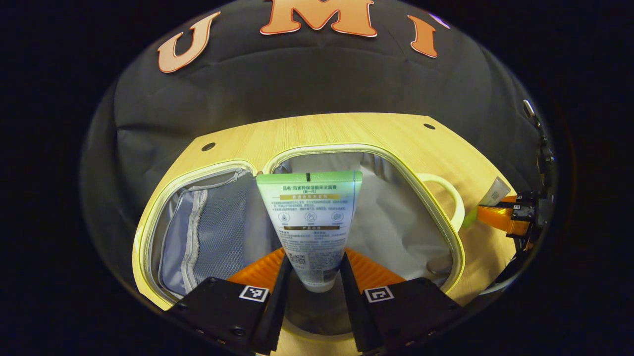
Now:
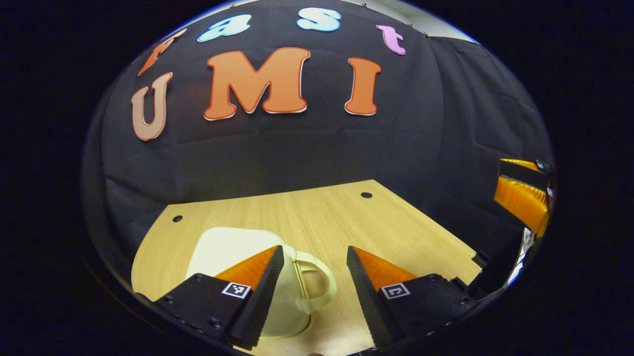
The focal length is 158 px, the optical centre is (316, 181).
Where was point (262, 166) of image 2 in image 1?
[324, 83]
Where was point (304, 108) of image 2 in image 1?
[374, 34]
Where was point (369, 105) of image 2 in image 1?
[431, 50]
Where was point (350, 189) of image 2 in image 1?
[412, 119]
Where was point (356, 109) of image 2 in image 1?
[420, 48]
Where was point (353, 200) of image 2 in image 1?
[419, 128]
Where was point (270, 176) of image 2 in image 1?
[331, 95]
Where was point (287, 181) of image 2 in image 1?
[349, 103]
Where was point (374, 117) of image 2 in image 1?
[435, 60]
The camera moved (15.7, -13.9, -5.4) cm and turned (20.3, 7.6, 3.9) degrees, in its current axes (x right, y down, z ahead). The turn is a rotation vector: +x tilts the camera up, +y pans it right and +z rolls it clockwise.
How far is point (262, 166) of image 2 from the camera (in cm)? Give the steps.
Match in image 1: (324, 83)
Lens distortion: too large to triangulate
Depth ≈ 60.8 cm
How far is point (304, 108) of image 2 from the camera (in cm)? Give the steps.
Match in image 1: (374, 34)
Lens distortion: too large to triangulate
Depth ≈ 53.0 cm
